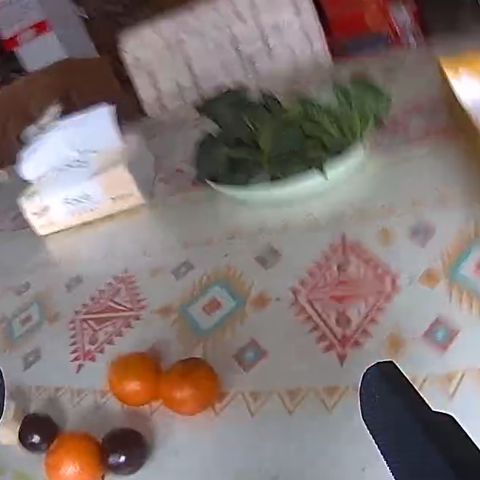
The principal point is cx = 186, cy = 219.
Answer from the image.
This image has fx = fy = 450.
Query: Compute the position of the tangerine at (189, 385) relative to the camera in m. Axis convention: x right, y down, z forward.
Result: 0.005, 0.081, 0.232
